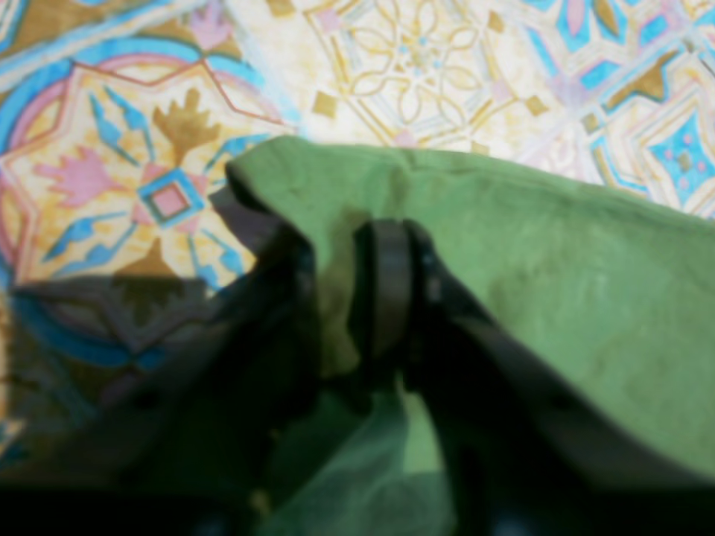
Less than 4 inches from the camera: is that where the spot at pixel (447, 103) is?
No.
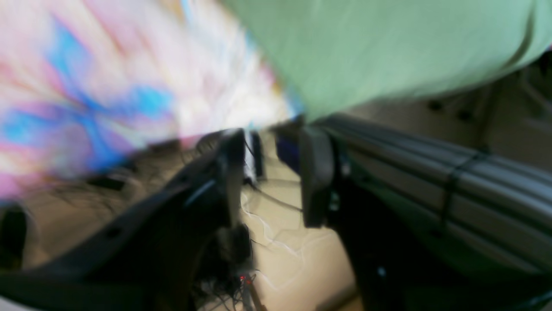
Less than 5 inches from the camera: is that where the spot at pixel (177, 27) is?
Yes.
